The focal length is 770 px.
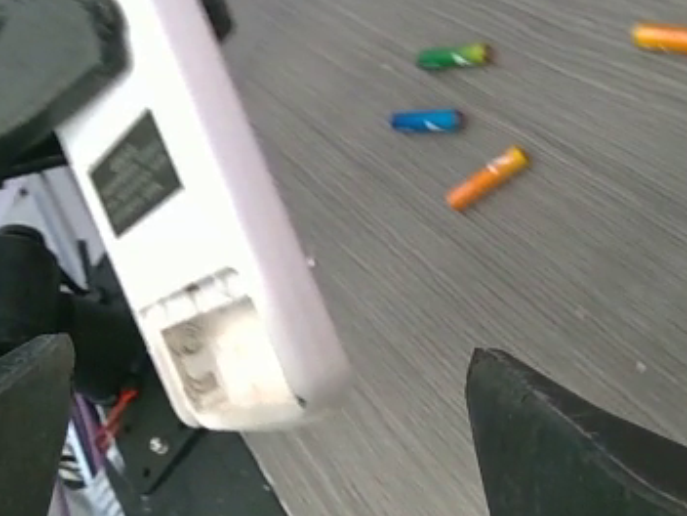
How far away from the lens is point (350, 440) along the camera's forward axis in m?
0.385

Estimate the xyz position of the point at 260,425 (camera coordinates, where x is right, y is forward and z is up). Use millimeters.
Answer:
(-17, 154, -34)

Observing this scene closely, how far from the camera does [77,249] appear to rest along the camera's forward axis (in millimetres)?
610

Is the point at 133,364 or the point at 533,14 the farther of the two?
the point at 133,364

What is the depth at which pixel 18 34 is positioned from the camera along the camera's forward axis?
0.155 m

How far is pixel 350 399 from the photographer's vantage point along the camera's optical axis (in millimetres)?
393

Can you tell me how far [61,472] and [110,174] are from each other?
0.438 meters

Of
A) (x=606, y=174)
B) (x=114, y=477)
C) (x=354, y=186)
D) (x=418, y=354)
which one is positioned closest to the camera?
(x=606, y=174)

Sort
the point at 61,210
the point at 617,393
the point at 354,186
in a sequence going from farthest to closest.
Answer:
the point at 61,210 > the point at 354,186 > the point at 617,393

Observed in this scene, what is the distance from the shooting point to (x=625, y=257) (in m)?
0.327

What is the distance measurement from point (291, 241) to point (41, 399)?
5.3cm

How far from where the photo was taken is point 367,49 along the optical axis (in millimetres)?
478

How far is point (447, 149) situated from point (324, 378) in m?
0.285

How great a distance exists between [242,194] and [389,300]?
0.266 meters

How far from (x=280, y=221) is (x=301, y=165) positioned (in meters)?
0.343

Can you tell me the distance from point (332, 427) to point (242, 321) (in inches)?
10.20

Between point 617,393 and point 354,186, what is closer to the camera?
point 617,393

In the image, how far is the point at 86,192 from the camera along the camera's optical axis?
6.74 inches

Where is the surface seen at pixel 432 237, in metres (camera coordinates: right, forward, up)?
(0.044, 0.396, 0.010)

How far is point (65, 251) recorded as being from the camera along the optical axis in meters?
0.627

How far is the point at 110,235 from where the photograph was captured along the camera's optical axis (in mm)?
168

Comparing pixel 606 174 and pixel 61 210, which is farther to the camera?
pixel 61 210

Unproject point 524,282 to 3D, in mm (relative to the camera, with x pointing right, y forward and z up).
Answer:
(81, 354, -11)
